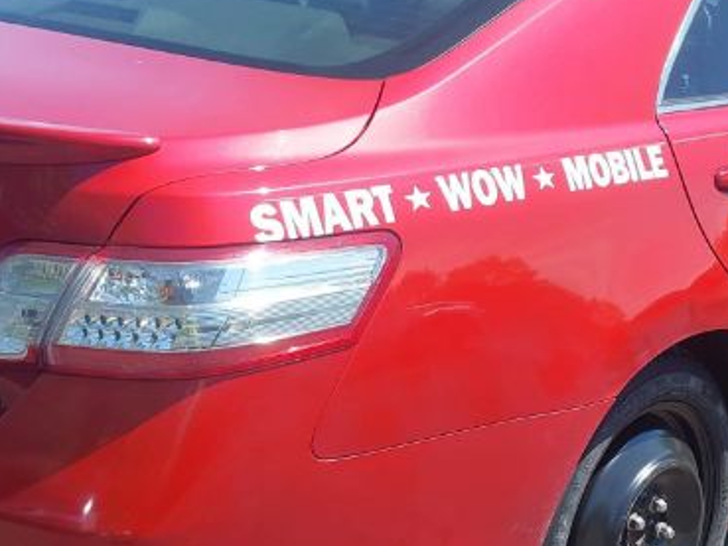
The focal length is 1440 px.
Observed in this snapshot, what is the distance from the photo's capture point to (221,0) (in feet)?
9.52

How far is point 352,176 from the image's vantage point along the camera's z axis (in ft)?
7.14

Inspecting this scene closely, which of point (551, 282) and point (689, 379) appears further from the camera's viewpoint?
point (689, 379)

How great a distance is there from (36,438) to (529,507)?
841 mm

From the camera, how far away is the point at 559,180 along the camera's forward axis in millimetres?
2443

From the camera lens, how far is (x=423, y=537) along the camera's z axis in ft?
7.43

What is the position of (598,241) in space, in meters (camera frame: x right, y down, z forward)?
(0.41, -0.05, 2.48)

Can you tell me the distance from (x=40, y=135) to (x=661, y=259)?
114 centimetres

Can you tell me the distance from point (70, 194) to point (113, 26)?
83 cm

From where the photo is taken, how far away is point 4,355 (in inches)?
83.0

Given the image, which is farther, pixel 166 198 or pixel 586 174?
pixel 586 174

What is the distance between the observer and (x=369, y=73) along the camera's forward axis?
7.93 feet

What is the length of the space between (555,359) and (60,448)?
828mm

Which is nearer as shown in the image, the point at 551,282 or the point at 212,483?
the point at 212,483

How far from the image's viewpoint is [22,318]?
6.87 feet

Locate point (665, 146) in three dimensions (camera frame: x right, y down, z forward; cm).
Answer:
(56, -24, 267)

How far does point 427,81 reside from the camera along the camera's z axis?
7.81 feet

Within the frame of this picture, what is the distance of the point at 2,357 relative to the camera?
2.11 meters

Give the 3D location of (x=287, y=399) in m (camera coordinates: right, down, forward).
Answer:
(-0.11, 0.18, 2.05)

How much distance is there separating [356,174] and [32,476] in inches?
25.4

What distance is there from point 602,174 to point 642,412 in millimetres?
484

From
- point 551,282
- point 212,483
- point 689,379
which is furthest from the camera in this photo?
point 689,379

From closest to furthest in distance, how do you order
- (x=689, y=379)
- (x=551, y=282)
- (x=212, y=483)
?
(x=212, y=483), (x=551, y=282), (x=689, y=379)
